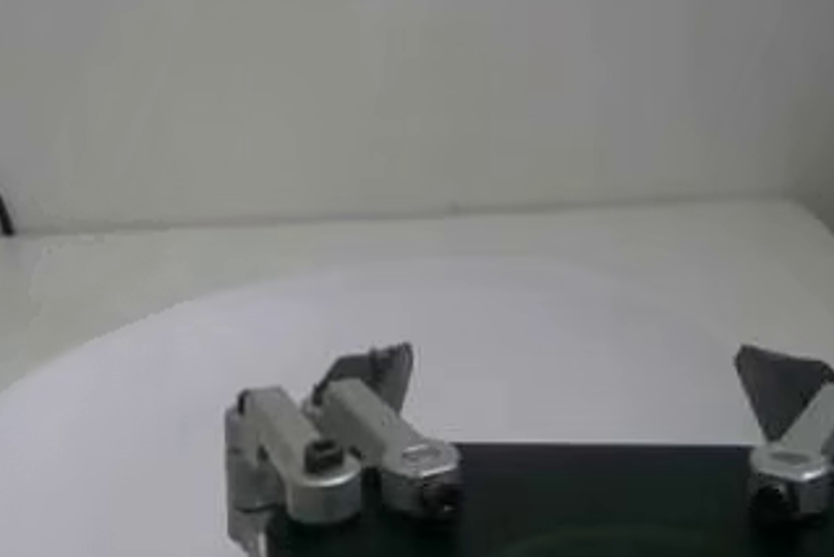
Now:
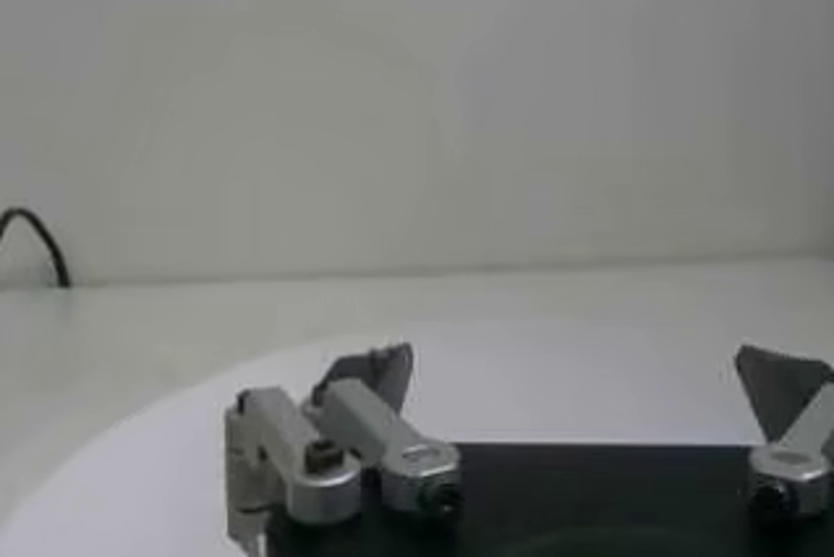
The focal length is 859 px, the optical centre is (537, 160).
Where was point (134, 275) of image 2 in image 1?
[78, 222]
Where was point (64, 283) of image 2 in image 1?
[6, 232]
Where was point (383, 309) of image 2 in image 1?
[329, 259]
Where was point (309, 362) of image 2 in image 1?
[247, 303]
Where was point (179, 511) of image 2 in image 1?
[104, 453]
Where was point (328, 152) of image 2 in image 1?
[274, 94]
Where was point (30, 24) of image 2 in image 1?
out of view
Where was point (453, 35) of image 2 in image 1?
out of view
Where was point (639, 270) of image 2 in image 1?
[593, 212]
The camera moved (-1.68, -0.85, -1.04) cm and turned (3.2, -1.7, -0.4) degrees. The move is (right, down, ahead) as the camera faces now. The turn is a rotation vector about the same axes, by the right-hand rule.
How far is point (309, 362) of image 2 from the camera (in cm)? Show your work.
Match in image 1: (247, 303)
Lens distortion: small
Corrected for the turn = (247, 303) rotated by (-3.2, 1.7, 0.4) degrees = (271, 349)
Parallax in x = 271 - 309 = -38 px
Pixels from centre = 271 - 537 = -266 px
Depth = (focal length * move right - pixels from centre * move ahead) / parallax = (859 * (-1.68) - (-266) * (-1.04)) / (-38) = (-1443.12 - 276.64) / (-38) = -1719.76 / (-38) = 45.3 cm
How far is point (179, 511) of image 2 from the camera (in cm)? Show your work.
Match in image 1: (104, 453)
Lens distortion: small
Corrected for the turn = (104, 453) rotated by (-3.2, 1.7, 0.4) degrees = (125, 500)
Parallax in x = 125 - 179 = -54 px
Pixels from centre = 125 - 537 = -412 px
Depth = (focal length * move right - pixels from centre * move ahead) / parallax = (859 * (-1.68) - (-412) * (-1.04)) / (-54) = (-1443.12 - 428.48) / (-54) = -1871.6 / (-54) = 34.7 cm
